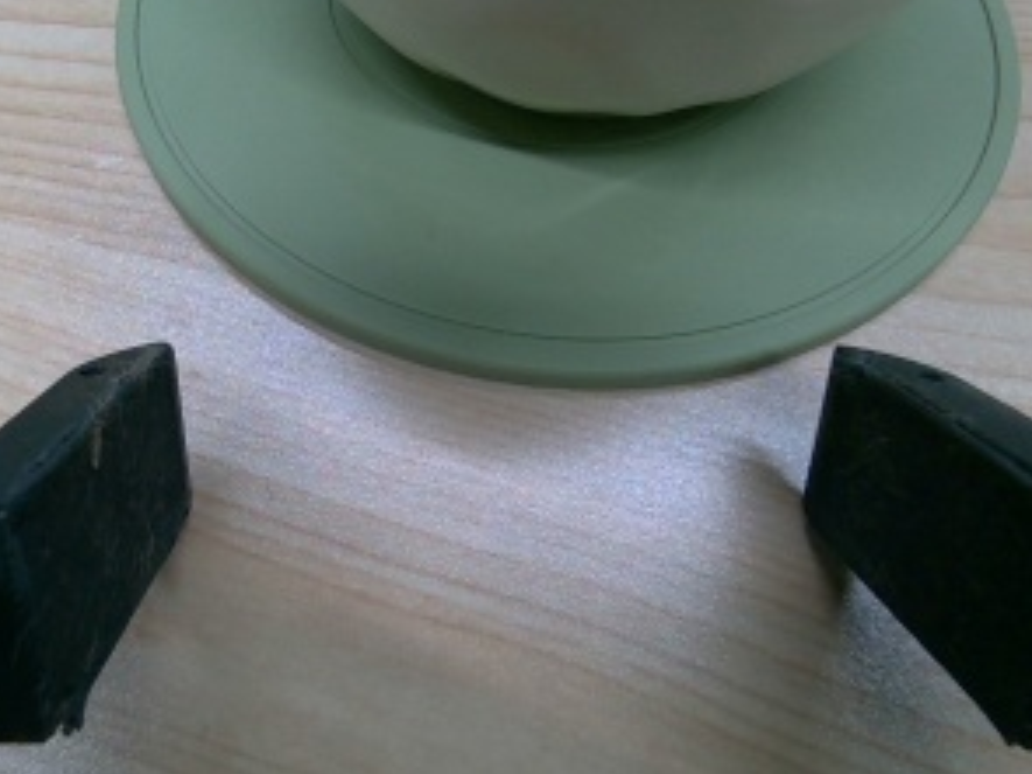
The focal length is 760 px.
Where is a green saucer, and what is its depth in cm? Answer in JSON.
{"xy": [529, 246], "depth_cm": 11.3}
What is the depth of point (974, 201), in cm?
11.8
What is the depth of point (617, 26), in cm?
8.3
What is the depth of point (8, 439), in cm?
6.6
